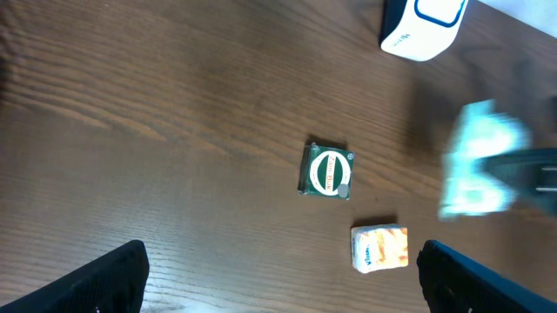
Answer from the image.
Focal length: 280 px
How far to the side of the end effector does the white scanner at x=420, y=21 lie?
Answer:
right 18.0 cm
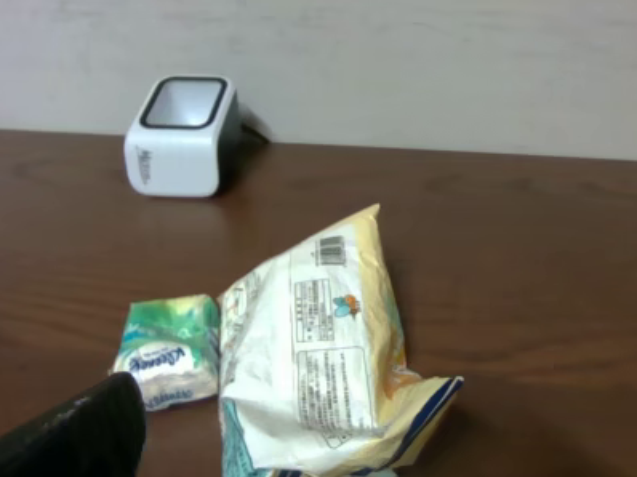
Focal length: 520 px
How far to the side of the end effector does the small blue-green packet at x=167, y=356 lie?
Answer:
left 12.3 cm
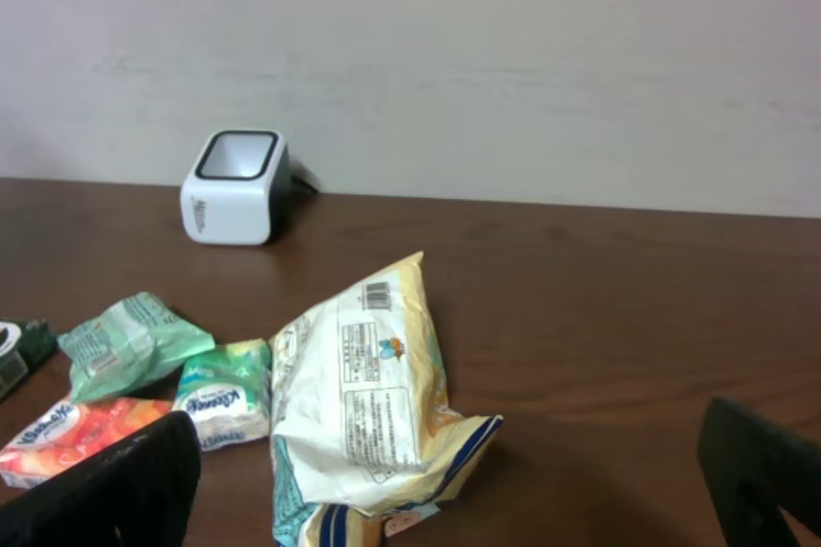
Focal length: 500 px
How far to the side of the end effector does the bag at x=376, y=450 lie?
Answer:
left 3.0 cm
